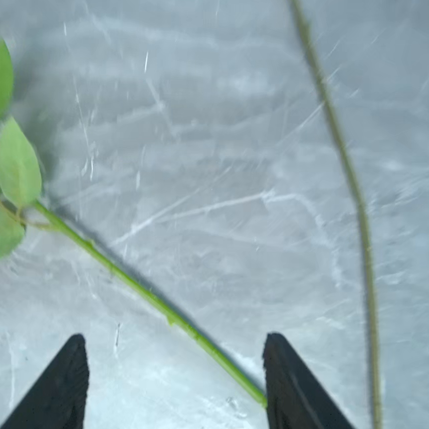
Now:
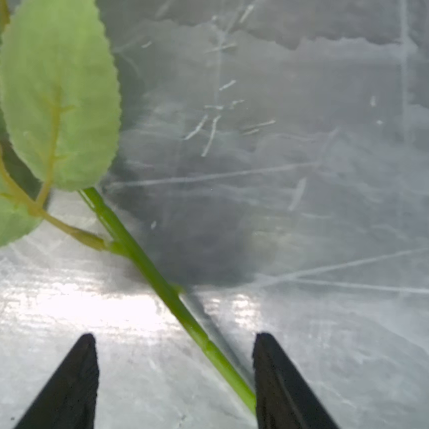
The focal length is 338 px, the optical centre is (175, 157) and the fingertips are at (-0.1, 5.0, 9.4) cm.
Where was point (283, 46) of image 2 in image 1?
[111, 122]
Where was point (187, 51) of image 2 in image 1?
[72, 139]
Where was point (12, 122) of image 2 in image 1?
[3, 185]
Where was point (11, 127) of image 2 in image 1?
[3, 188]
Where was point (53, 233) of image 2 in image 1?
[31, 235]
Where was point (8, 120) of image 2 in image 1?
[1, 186]
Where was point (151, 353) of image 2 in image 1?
[91, 289]
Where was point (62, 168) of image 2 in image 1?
[23, 195]
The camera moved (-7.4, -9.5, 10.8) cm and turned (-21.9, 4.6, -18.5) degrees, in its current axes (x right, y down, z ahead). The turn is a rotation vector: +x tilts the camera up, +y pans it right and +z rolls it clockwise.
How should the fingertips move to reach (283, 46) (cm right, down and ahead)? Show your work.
Same point in image 1: (111, 122)
Lens distortion: small
Without the rotation = (111, 122) rotated by (21.9, -4.6, 18.5) degrees = (112, -49)
Disparity in x = 112 - 283 = -171 px
Pixels from centre = 112 - 175 = -63 px
Depth = (focal length * move right - pixels from centre * move ahead) / disparity = (338 * (-7.4) - (-63) * 10.8) / (-171) = (-2501.2 - (-680.4)) / (-171) = -1820.8 / (-171) = 10.6 cm
Right of the camera ~ 3.4 cm
Down from the camera ~ -3.3 cm
From the fingertips = (right, down, depth) - fingertips = (3.4, -3.3, 10.6) - (-0.1, 5.0, 9.4) = (3.5, -8.3, 1.2) cm
If I closed now, would that point be between the fingertips? no
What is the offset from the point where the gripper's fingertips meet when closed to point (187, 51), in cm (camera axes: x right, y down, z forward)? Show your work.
Same point in image 1: (72, 139)
Lens distortion: small
Without the rotation = (72, 139) rotated by (21.9, -4.6, 18.5) degrees = (63, -44)
Disparity in x = 63 - 187 = -124 px
Pixels from centre = 63 - 175 = -112 px
Depth = (focal length * move right - pixels from centre * move ahead) / disparity = (338 * (-7.4) - (-112) * 10.8) / (-124) = (-2501.2 - (-1209.6)) / (-124) = -1291.6 / (-124) = 10.4 cm
Right of the camera ~ 0.4 cm
Down from the camera ~ -3.1 cm
From the fingertips = (right, down, depth) - fingertips = (0.4, -3.1, 10.4) - (-0.1, 5.0, 9.4) = (0.5, -8.1, 1.0) cm
If I closed now, would that point be between the fingertips? no
